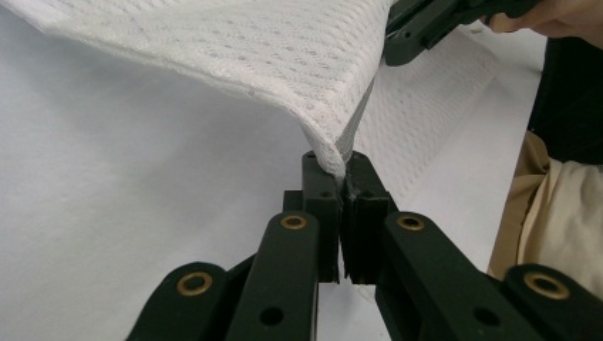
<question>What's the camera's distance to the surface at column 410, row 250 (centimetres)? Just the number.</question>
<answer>6.3</answer>
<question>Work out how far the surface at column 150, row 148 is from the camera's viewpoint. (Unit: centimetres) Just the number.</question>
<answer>12.6</answer>
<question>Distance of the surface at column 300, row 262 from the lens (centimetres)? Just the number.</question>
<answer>6.1</answer>
